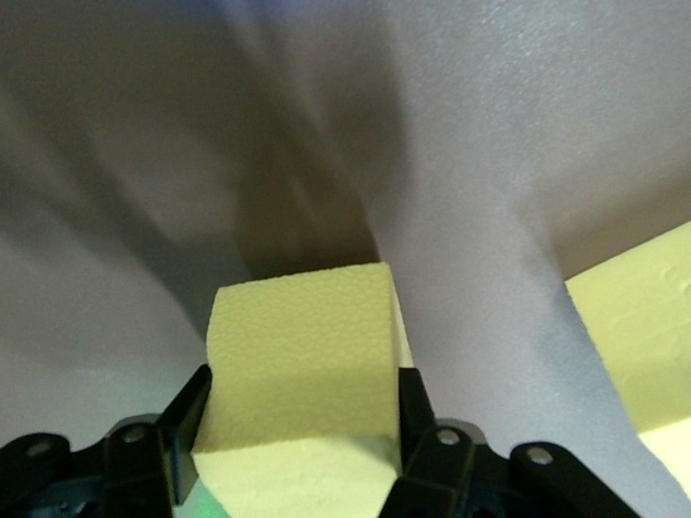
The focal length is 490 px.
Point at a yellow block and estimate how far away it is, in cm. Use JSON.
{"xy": [300, 430], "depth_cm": 11.9}
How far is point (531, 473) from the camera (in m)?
0.100
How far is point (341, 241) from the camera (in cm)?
16.5
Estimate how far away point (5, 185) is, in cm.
15.2
